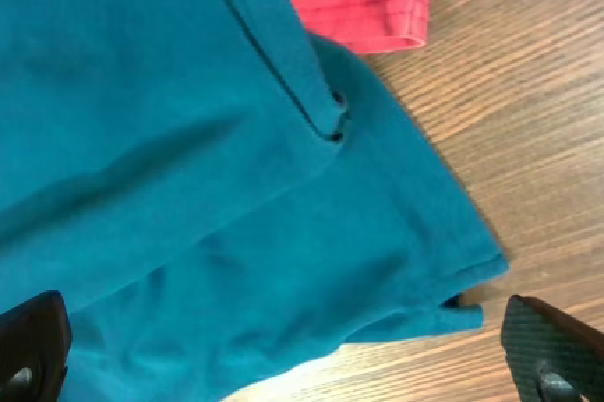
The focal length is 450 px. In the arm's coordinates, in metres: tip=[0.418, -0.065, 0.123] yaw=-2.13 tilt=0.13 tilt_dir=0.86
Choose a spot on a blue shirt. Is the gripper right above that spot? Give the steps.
Blue shirt: at (230, 74)
Going straight down, the gripper lands at: (327, 144)
Error right in the picture ~ -0.042 m
Error up in the picture ~ 0.023 m
Picture right, in the arm's axes = (cos(yaw), sin(yaw)) = (cos(-2.13), sin(-2.13)) = (-0.531, -0.848)
Picture up, in the arm's axes = (-sin(yaw), cos(yaw)) = (0.848, -0.531)
Move = error right * picture right + error up * picture up = -0.042 * (-0.531, -0.848) + 0.023 * (0.848, -0.531) = (0.042, 0.023) m
Target = tip + move = (0.418, -0.065) + (0.042, 0.023) = (0.460, -0.042) m
Length of the move = sqrt(0.042**2 + 0.023**2) = 0.048 m
Lined up (within 0.02 m)? 0.048 >= 0.02, so no
